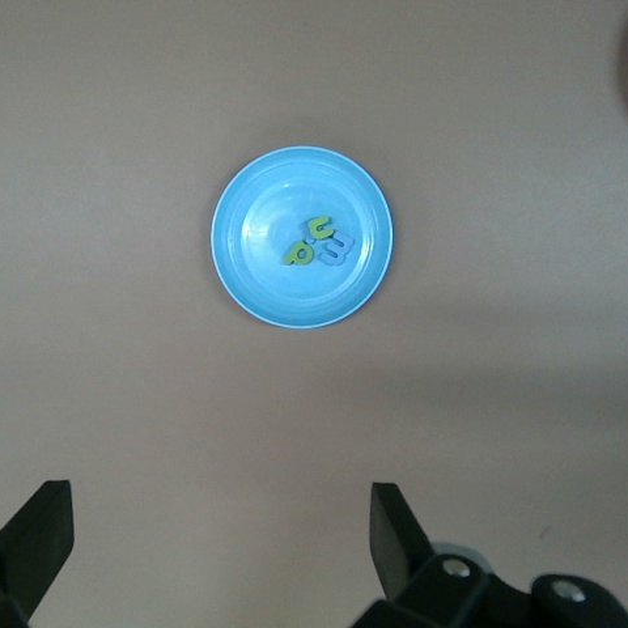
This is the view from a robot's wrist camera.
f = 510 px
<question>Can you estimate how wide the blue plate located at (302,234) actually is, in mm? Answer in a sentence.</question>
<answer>The true width of the blue plate located at (302,234) is 198 mm.</answer>
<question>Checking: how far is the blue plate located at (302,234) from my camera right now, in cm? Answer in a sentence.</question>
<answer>The blue plate located at (302,234) lies at roughly 57.6 cm from the camera.</answer>
